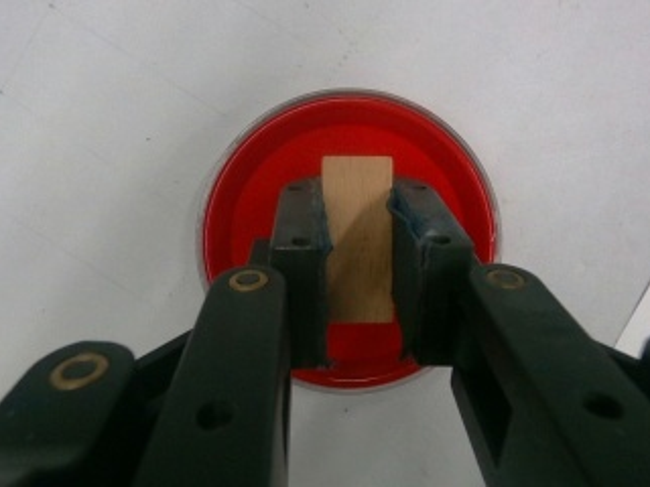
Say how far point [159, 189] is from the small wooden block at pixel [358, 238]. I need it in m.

About 0.066 meters.

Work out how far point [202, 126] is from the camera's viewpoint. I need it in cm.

It's about 13.1 centimeters away.

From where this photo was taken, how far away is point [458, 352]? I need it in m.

About 0.085 meters from the camera.

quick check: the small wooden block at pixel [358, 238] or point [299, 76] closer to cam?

The small wooden block at pixel [358, 238] is nearer the lens.

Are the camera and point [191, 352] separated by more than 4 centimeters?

Yes.

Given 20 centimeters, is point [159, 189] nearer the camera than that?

Yes.

